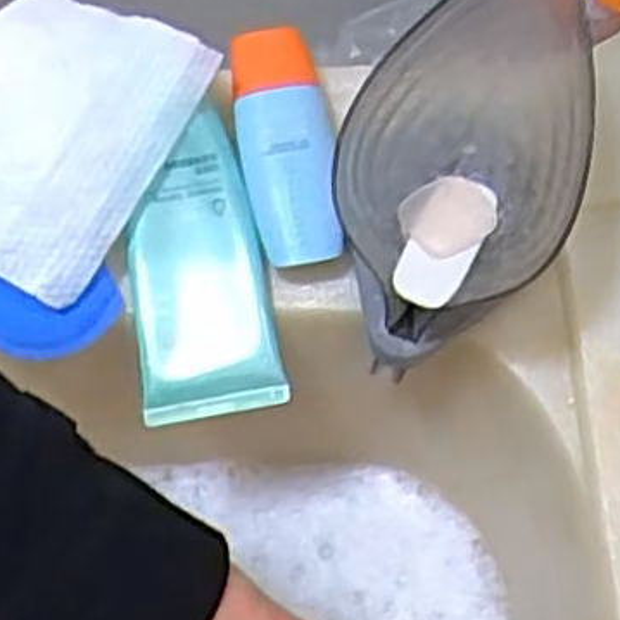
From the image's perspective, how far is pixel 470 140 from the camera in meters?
0.442

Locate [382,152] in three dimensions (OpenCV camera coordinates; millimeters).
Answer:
(29, -62, 442)

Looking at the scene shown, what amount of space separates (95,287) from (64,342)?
1.04 inches

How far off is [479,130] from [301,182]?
3.24 inches

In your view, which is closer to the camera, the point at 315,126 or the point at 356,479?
the point at 315,126

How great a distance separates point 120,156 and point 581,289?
20.2 cm

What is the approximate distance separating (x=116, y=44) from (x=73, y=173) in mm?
59

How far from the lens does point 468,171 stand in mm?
446

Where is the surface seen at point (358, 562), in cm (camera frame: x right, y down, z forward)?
(2.4, 12.4, 57.6)

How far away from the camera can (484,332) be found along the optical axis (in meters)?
0.488

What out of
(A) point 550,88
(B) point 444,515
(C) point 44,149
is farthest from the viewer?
(B) point 444,515

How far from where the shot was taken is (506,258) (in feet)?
1.405

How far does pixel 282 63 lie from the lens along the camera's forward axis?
488 millimetres

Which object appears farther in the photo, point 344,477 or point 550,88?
point 344,477

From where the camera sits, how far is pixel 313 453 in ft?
1.935

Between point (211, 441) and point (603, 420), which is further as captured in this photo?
point (211, 441)

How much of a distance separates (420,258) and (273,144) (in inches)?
3.56

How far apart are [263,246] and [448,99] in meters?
0.102

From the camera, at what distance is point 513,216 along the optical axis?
17.16 inches

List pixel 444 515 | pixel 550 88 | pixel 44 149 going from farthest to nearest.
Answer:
pixel 444 515
pixel 44 149
pixel 550 88

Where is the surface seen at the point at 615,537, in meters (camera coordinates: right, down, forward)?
(0.119, 0.088, 0.445)

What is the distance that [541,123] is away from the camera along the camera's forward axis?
0.429 metres

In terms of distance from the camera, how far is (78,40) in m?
0.479
